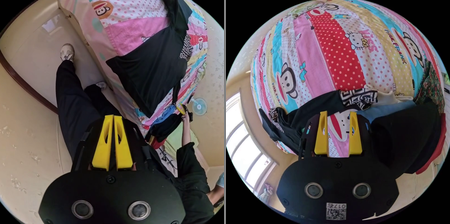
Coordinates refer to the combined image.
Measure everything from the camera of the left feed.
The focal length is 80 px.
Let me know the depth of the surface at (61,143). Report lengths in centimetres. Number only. 51.0
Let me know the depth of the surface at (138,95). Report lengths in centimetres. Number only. 32.6
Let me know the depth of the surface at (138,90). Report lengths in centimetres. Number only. 30.9
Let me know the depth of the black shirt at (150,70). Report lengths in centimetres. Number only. 25.0
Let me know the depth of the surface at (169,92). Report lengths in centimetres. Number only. 49.6
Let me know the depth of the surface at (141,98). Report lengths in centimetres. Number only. 34.1
